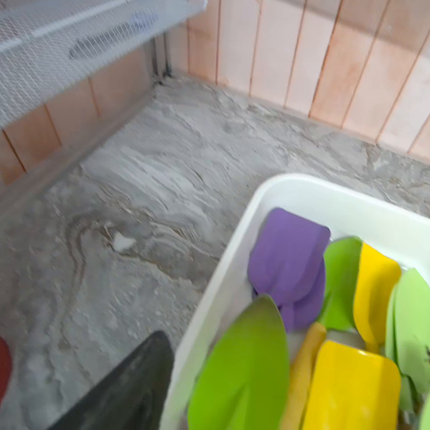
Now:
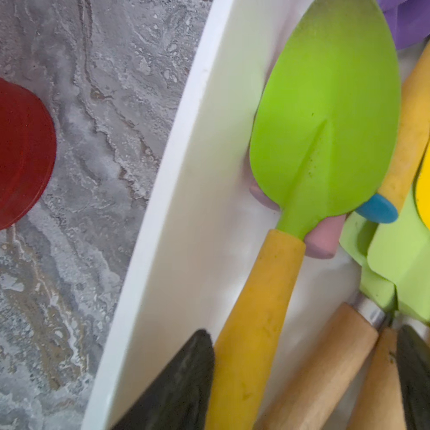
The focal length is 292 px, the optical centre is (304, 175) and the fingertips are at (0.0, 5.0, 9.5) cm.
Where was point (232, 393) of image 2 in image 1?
out of view
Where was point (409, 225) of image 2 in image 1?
out of view
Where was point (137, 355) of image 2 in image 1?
out of view
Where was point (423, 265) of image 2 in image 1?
out of view
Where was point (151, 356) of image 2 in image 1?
out of view
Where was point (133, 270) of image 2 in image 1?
out of view
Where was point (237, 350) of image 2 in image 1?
out of view
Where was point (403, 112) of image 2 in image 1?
[291, 383]
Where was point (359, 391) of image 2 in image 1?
out of view
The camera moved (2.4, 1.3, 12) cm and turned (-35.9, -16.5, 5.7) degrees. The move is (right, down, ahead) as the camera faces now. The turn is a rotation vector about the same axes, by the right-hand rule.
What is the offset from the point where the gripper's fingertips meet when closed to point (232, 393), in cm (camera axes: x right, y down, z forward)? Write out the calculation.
Match in image 1: out of view, so can't triangulate
Depth ≈ 8.4 cm
Right of the camera ≈ -2.1 cm
Down from the camera ≈ 5.9 cm
From the fingertips = (right, down, depth) − fingertips = (-2.1, 5.9, 8.4) − (0.0, 5.0, 9.5) = (-2.1, 0.9, -1.1) cm
Would the fingertips close on that exact spot? maybe
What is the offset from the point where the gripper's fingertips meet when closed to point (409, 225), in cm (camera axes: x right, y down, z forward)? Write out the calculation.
Match in image 1: out of view, so can't triangulate
Depth ≈ 14.0 cm
Right of the camera ≈ 5.0 cm
Down from the camera ≈ 2.2 cm
From the fingertips = (right, down, depth) − fingertips = (5.0, 2.2, 14.0) − (0.0, 5.0, 9.5) = (5.0, -2.8, 4.5) cm
Would the fingertips close on that exact spot? no
